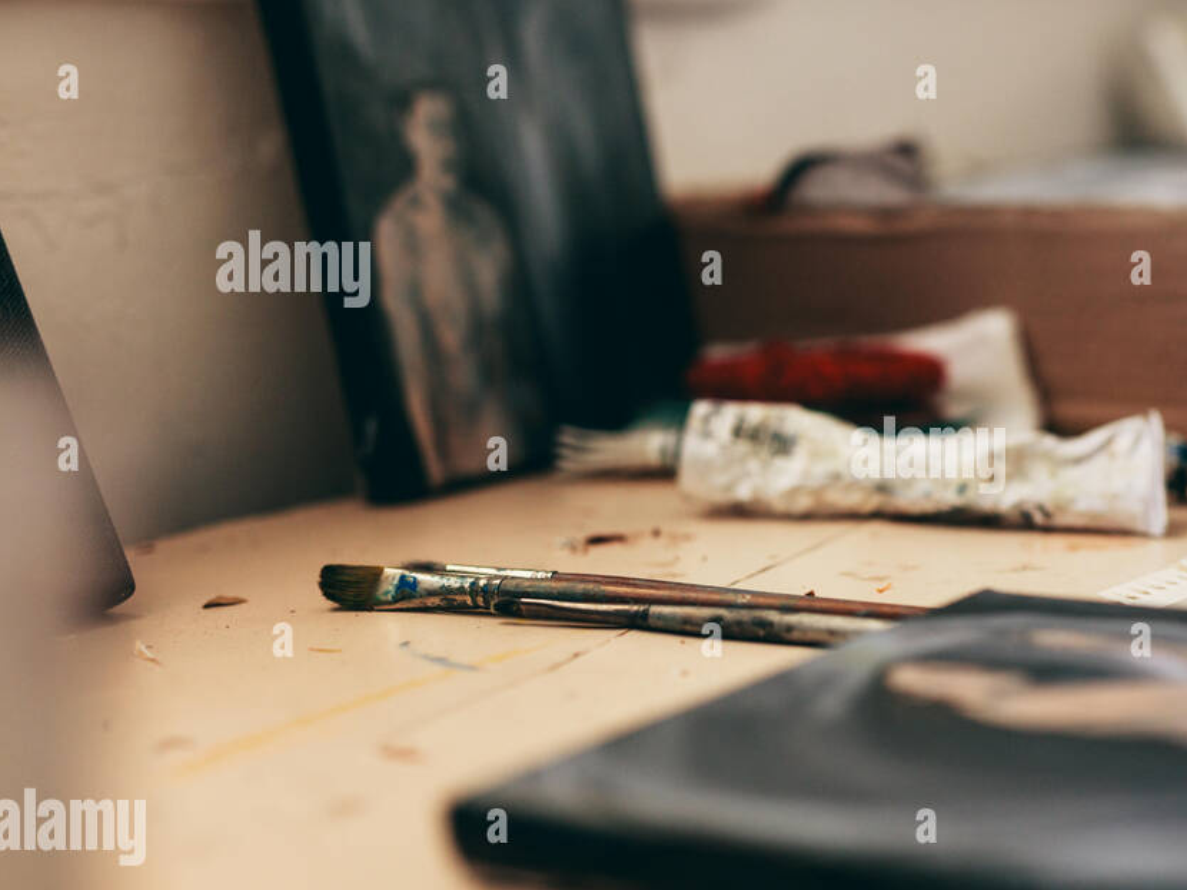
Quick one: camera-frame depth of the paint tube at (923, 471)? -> 922 millimeters
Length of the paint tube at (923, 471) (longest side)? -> 170 millimeters
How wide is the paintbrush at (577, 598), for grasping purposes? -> 13 millimeters
